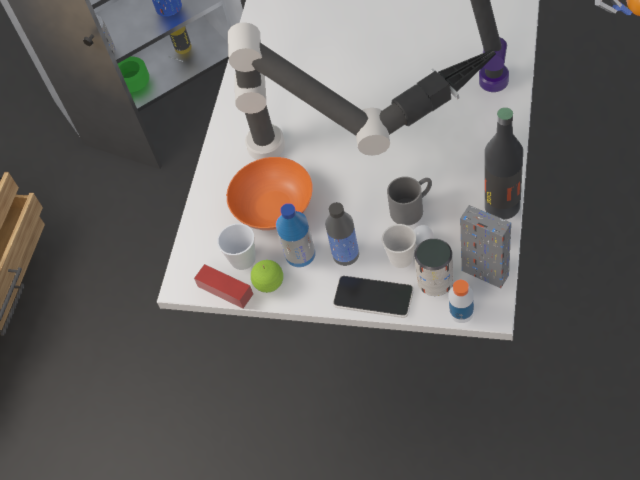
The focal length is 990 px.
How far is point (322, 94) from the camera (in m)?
2.01
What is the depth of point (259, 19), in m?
2.52
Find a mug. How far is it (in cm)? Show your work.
Pixel: (407, 199)
Endpoints: (407, 225), (409, 177)
Apparent span = sqrt((409 - 407)^2 + (225 - 177)^2) = 48 px
Real span: about 10.2 cm
Depth = focal length * real span / apparent span = 990 * 10.2 / 48 = 210.4 cm
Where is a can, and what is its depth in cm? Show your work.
Pixel: (434, 267)
Endpoints: (416, 267), (452, 266)
Apparent span = sqrt((452 - 416)^2 + (267 - 266)^2) = 36 px
Real span: about 7.0 cm
Depth = focal length * real span / apparent span = 990 * 7.0 / 36 = 192.5 cm
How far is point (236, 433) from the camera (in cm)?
256.4
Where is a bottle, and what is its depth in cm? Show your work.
Pixel: (503, 169)
Endpoints: (484, 162), (522, 164)
Apparent span = sqrt((522 - 484)^2 + (164 - 162)^2) = 38 px
Real span: about 7.4 cm
Depth = focal length * real span / apparent span = 990 * 7.4 / 38 = 192.8 cm
